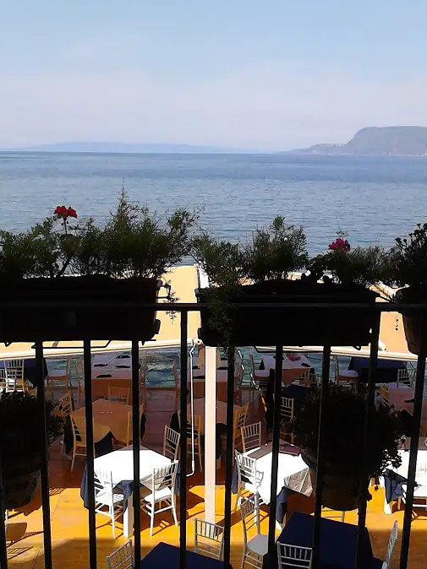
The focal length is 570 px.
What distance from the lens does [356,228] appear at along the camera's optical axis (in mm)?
23454

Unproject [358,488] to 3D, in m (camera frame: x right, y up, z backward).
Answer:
(0.47, -0.66, -1.82)

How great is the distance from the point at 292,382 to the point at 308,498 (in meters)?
2.40

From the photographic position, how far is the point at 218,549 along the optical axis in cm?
480

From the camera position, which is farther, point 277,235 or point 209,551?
point 209,551

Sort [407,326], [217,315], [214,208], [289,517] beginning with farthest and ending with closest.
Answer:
[214,208]
[289,517]
[407,326]
[217,315]

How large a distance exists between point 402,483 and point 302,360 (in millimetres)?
4027

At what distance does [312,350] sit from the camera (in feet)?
17.6

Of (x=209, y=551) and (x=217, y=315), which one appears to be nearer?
(x=217, y=315)

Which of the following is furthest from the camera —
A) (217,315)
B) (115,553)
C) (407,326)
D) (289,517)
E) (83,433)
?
(83,433)

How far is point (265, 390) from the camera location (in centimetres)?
774

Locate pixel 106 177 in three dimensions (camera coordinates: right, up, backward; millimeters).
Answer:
(-11171, 11113, -59058)

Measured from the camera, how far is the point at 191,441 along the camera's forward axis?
6.30 m

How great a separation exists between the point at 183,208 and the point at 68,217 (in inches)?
19.5

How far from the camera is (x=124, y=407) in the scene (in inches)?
274

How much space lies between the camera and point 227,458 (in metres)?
1.65

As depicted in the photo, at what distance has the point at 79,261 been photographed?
73.3 inches

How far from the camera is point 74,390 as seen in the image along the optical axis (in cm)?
907

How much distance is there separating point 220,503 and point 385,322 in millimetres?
2934

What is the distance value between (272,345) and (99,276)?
0.58 meters

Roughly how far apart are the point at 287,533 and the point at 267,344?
3377 millimetres

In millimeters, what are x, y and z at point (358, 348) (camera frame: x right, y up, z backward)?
(465, -206, -1829)

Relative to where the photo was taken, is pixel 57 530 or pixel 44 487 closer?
pixel 44 487
